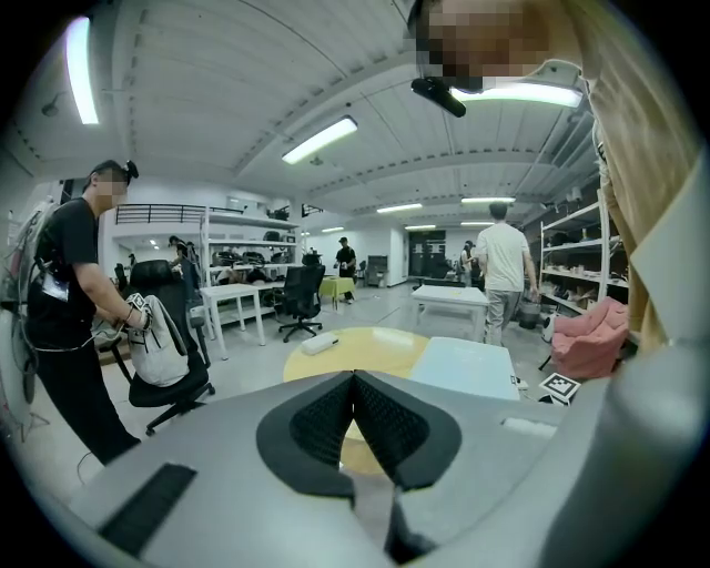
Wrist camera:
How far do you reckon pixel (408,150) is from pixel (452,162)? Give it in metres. 0.78
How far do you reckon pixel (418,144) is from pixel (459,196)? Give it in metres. 2.50
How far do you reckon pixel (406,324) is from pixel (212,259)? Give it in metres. 3.37
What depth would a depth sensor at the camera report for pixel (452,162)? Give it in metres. 2.26
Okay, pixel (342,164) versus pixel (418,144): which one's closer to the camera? pixel (418,144)
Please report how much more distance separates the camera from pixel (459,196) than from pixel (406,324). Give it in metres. 0.98
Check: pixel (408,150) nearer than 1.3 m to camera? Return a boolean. False
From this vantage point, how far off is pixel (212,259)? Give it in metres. 2.15
